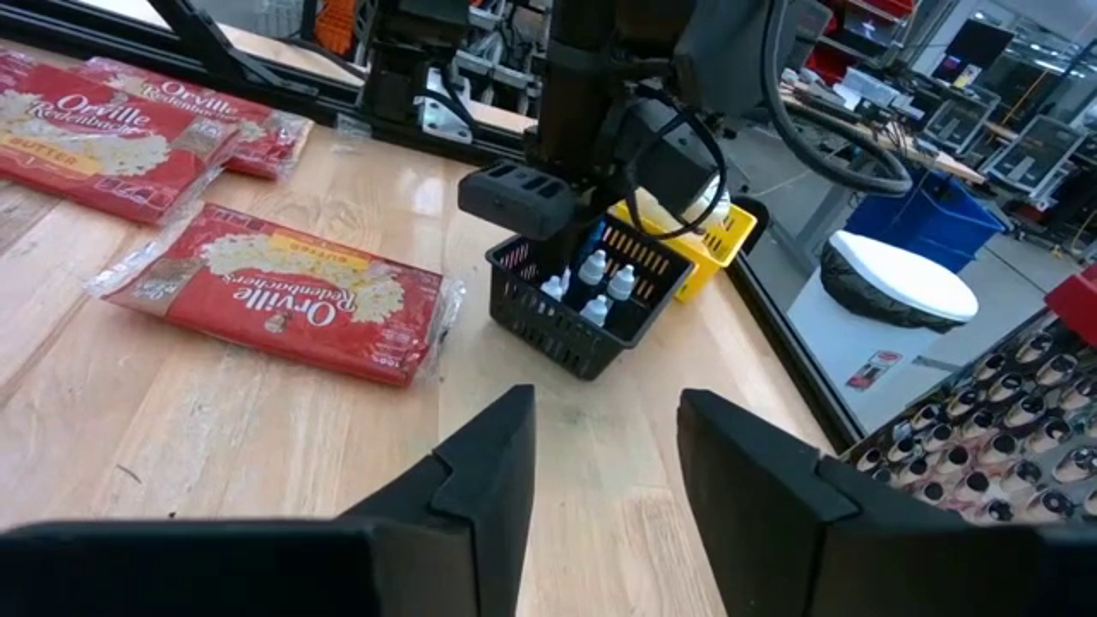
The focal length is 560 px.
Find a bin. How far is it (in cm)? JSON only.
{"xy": [881, 300], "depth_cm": 147.8}
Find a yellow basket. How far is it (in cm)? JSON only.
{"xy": [710, 251], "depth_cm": 50.4}
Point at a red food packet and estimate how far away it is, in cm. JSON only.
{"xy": [100, 146], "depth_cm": 35.6}
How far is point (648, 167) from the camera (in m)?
0.315
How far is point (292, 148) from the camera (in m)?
0.453
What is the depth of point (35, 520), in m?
0.207
